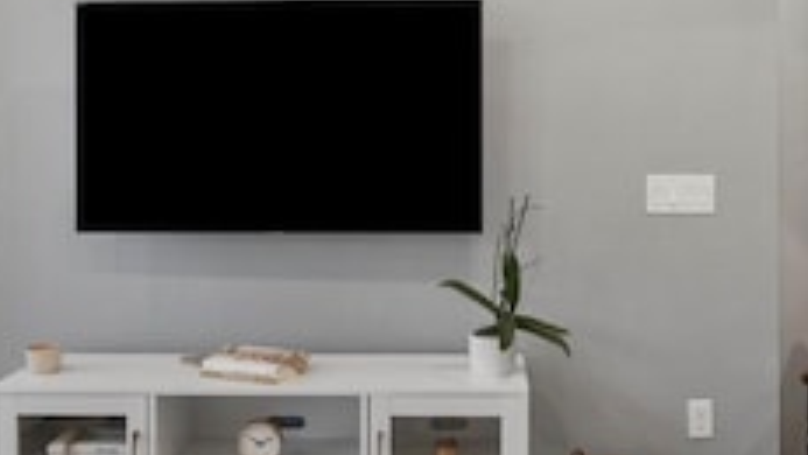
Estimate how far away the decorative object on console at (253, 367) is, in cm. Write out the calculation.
Opposite edges: (197, 362), (309, 368)
Real size ≈ 32.3 cm
Apparent size = √((309 - 197)² + (368 - 362)²) = 112 px
Focal length ≈ 1090 px
Depth = focal length × real size / apparent size = 1090 × 32.3 / 112 = 314.3 cm
